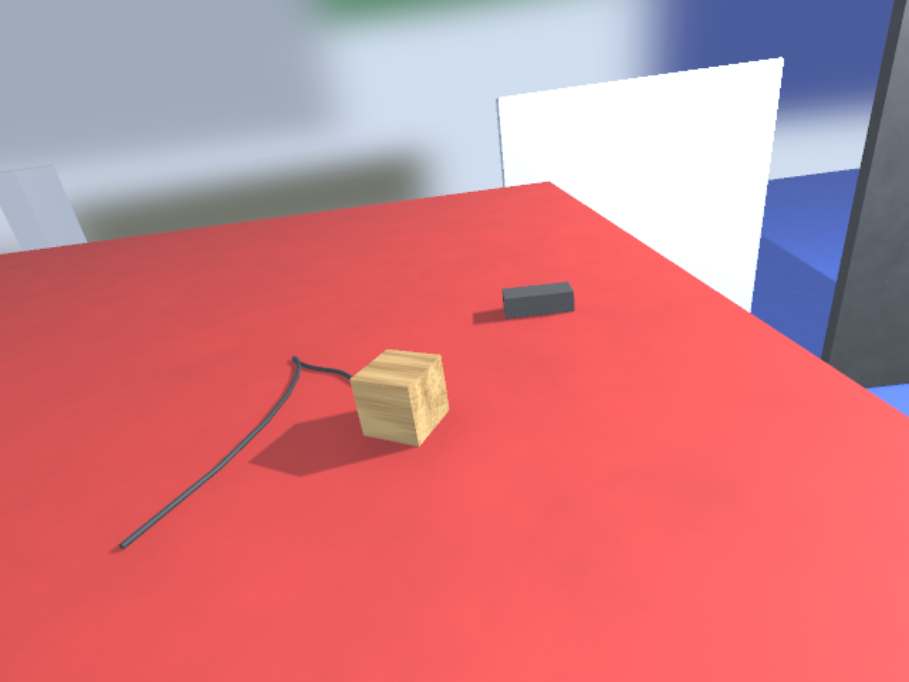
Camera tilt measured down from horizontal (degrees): 24
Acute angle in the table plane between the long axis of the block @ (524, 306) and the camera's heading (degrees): 85
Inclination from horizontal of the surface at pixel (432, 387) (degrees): 90
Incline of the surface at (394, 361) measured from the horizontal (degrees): 0
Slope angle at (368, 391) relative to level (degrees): 90
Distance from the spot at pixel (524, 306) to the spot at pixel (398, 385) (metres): 0.185
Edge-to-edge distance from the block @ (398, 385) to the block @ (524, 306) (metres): 0.139
